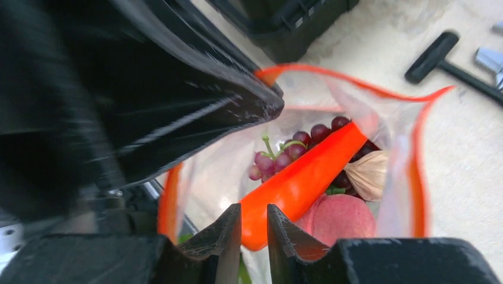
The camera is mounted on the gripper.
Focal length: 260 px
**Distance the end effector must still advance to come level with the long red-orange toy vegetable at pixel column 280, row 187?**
Roughly 41 mm

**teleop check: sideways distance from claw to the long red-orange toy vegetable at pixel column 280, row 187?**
Right: 22 mm

